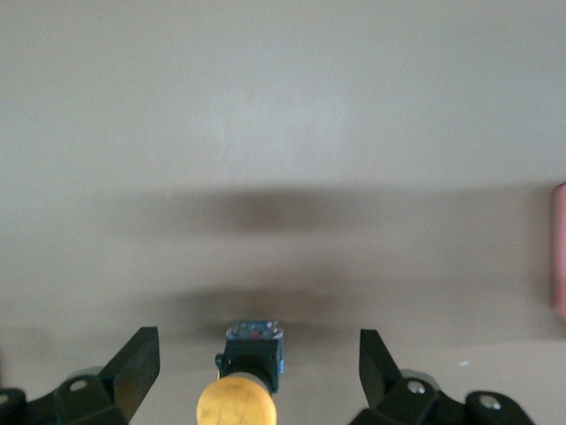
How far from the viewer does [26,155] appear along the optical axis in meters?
0.219

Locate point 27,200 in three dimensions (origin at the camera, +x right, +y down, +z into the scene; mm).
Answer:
(-169, -9, 222)

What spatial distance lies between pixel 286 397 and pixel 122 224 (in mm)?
165

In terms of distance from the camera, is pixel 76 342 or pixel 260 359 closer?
pixel 260 359

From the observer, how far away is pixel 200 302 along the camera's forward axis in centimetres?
23.2

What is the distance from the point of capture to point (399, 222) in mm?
227

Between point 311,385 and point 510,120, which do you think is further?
point 311,385

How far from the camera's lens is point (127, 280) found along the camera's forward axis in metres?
0.230

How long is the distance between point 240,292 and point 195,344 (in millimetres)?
50

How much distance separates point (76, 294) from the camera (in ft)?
0.756

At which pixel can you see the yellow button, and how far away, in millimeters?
[248, 390], 157 millimeters

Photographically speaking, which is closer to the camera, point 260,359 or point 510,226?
point 260,359

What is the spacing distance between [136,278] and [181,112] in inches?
4.48

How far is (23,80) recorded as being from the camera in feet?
0.698

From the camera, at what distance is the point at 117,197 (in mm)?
223

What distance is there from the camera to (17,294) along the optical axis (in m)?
0.230

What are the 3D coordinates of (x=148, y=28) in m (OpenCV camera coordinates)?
(-0.085, -0.115, 0.210)

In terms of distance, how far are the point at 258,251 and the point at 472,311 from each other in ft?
0.505
